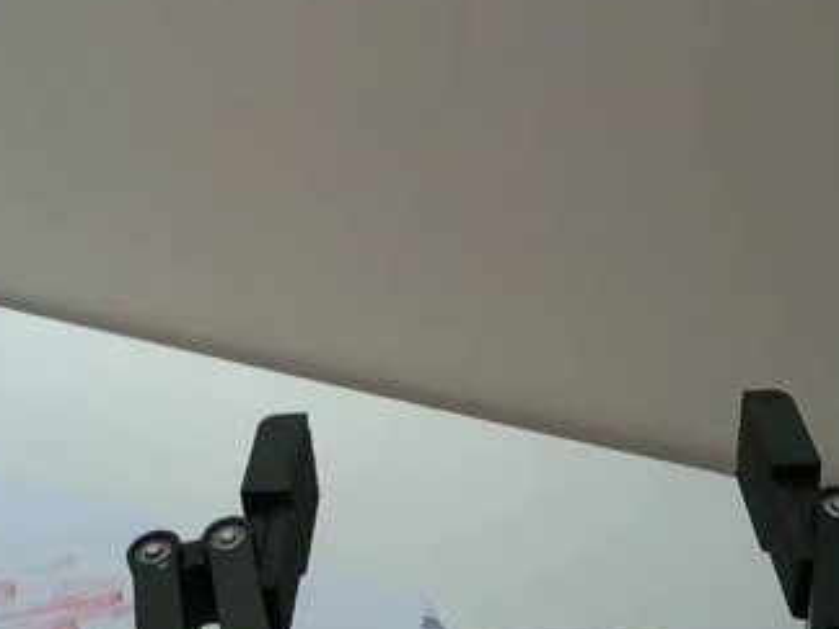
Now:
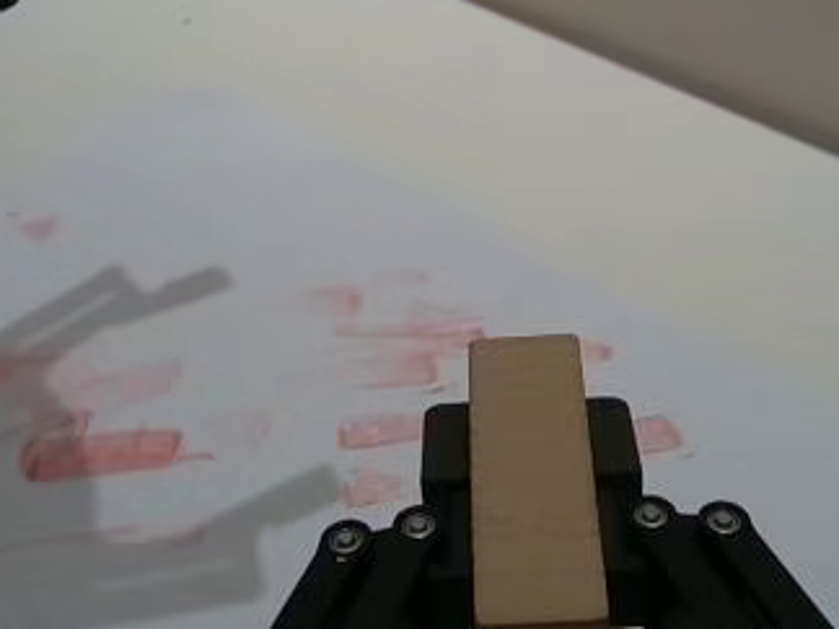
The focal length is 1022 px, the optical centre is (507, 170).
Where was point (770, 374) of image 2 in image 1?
[357, 577]
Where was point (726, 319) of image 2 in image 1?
[325, 544]
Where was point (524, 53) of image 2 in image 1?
[172, 371]
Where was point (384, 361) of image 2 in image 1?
out of view
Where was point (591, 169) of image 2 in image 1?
[222, 451]
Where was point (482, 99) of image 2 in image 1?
[134, 413]
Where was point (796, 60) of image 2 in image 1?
[383, 339]
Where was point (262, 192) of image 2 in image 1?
out of view
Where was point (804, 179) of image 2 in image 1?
[396, 428]
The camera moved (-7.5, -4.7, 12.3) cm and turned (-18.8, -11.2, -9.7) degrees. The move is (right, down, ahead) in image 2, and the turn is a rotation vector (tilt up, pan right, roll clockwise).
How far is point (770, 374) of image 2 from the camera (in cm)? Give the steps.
In image 1: (357, 577)
Lens distortion: small
With the camera's turn undone = (357, 577) rotated by (18.8, 11.2, 9.7) degrees = (528, 208)
Shift in x = 528 - 770 = -242 px
Pixels from centre = 528 - 507 = 21 px
Depth = (focal length * move right - pixels from centre * move ahead) / shift = (1022 * (-7.5) - 21 * 12.3) / (-242) = (-7665 - 258.3) / (-242) = -7923.3 / (-242) = 32.7 cm
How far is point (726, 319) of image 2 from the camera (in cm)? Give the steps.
In image 1: (325, 544)
Lens distortion: small
With the camera's turn undone = (325, 544) rotated by (18.8, 11.2, 9.7) degrees = (504, 174)
Shift in x = 504 - 726 = -222 px
Pixels from centre = 504 - 507 = -3 px
Depth = (focal length * move right - pixels from centre * move ahead) / shift = (1022 * (-7.5) - (-3) * 12.3) / (-222) = (-7665 - (-36.9)) / (-222) = -7628.1 / (-222) = 34.4 cm
